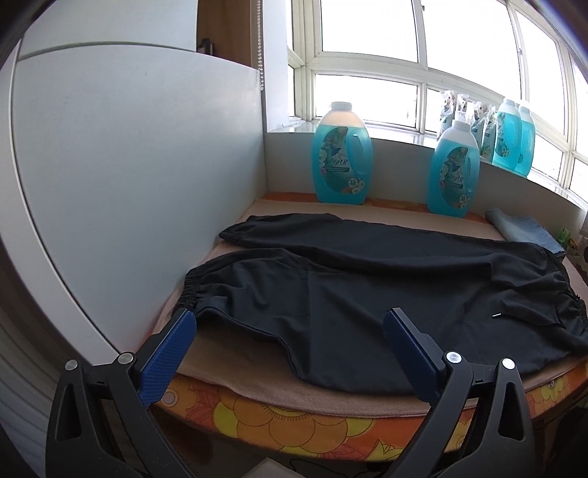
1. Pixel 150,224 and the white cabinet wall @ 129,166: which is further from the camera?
pixel 150,224
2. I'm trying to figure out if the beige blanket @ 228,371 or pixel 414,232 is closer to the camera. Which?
beige blanket @ 228,371
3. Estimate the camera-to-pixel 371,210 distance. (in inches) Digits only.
21.1
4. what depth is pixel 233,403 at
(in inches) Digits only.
6.9
